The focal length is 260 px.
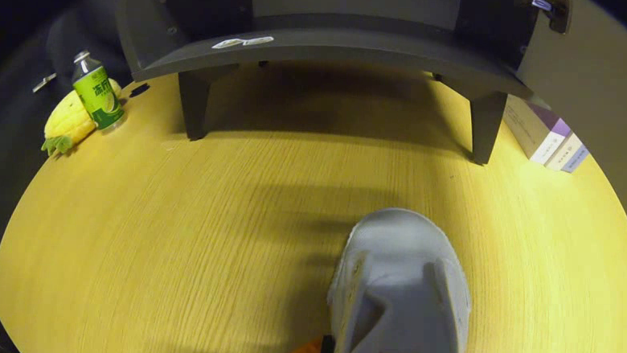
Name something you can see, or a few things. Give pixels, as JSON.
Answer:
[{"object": "white shoe", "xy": [399, 309]}, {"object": "shoe cabinet", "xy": [325, 27]}]

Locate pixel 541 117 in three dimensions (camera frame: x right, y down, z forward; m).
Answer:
(0.279, -0.109, 0.236)

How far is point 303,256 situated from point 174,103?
0.357 m

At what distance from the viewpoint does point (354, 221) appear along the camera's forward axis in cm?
19.8

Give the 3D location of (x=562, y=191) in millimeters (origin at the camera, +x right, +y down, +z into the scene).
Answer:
(308, -2, 222)

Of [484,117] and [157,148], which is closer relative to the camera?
[484,117]

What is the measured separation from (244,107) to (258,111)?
0.085ft

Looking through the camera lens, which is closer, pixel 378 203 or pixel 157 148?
pixel 378 203

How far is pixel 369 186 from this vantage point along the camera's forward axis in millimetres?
224

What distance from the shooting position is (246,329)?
0.460ft

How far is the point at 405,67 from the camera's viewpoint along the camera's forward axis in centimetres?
18.0

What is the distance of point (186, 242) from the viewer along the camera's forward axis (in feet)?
0.625

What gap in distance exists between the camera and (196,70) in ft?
0.771

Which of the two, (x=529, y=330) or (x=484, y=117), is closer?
(x=529, y=330)

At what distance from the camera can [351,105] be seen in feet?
1.058

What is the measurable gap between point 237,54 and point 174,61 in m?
0.061

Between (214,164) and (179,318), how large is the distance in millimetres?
166

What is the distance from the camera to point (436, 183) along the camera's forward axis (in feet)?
0.741
